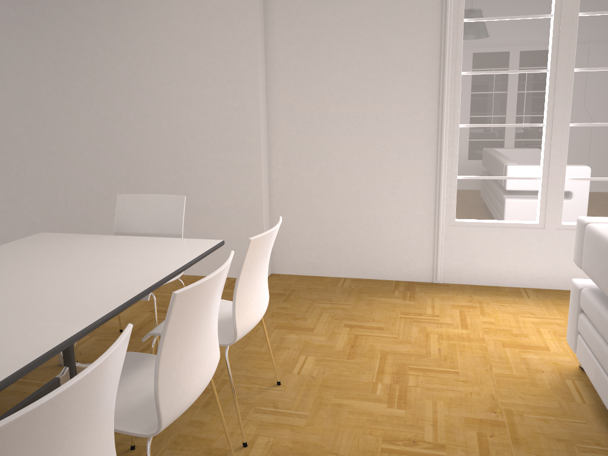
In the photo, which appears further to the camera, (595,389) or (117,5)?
(117,5)

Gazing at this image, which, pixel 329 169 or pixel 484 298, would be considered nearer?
pixel 484 298

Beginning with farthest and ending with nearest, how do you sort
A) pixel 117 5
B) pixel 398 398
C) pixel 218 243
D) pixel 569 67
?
pixel 117 5 > pixel 569 67 > pixel 218 243 > pixel 398 398

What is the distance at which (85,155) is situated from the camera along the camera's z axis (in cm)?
475

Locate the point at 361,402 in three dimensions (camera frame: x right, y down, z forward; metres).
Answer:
(0.29, 0.93, 2.63)

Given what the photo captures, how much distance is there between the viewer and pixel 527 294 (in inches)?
162

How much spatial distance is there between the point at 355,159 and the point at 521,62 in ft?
4.76

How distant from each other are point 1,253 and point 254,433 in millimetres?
1619

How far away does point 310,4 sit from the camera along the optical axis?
422 cm

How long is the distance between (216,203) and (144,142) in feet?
2.72

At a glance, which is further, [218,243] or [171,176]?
[171,176]

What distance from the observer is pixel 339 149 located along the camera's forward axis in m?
4.40

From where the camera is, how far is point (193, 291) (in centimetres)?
159

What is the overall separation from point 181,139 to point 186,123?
14 centimetres

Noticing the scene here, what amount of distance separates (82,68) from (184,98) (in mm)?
985

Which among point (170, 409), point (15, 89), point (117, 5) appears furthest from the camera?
point (15, 89)

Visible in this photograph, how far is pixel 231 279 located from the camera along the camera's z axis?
4.59 m

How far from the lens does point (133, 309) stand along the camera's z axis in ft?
12.9

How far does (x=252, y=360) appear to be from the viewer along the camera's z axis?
10.1 ft

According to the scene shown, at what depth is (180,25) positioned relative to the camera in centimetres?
431

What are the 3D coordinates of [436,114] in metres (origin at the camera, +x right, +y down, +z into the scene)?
(1.05, -0.81, 4.17)

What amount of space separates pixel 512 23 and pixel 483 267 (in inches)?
75.1

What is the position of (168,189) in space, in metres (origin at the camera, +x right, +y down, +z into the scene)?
(-1.19, -0.24, 4.63)
